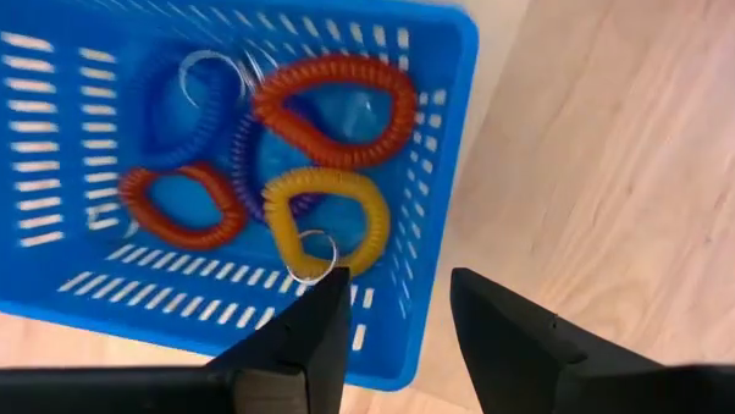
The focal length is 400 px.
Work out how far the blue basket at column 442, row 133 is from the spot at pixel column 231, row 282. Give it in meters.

about 0.105 m

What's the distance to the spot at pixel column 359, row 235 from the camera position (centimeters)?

about 16.6 cm

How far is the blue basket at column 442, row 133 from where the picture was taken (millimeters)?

about 105 mm

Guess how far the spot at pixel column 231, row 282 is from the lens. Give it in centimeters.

about 15.9 cm

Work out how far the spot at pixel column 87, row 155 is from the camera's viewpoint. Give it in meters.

about 0.157 m

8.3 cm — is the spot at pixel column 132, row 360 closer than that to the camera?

no

